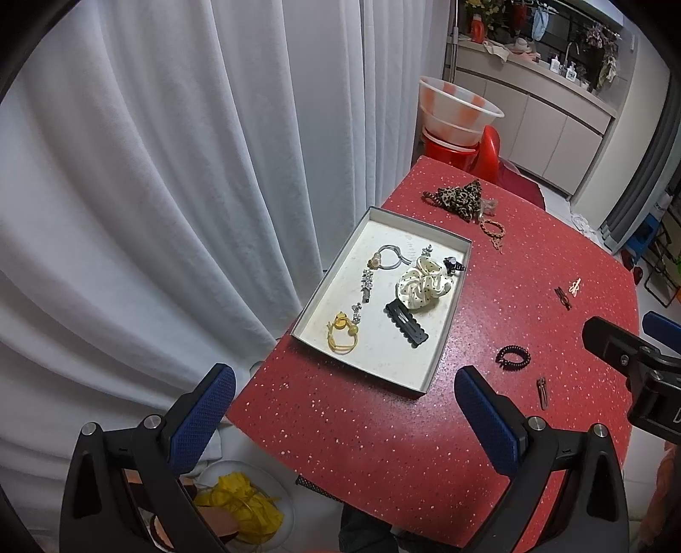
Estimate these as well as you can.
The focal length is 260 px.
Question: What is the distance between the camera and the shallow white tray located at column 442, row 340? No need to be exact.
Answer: ~14 in

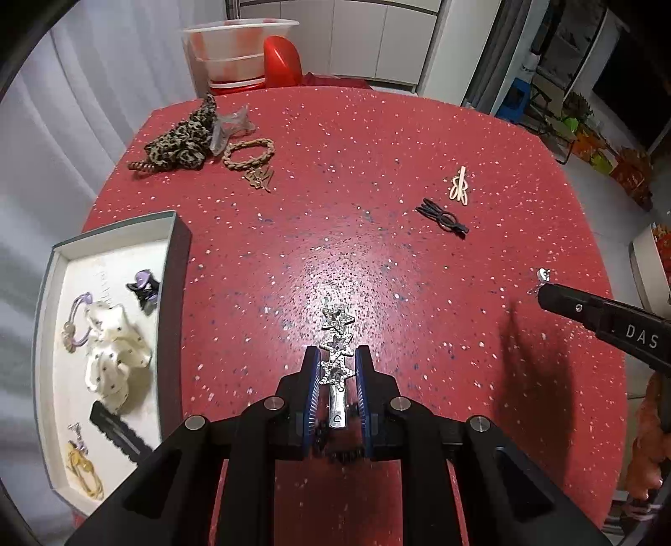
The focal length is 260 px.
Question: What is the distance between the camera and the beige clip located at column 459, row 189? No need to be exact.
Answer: ~10 in

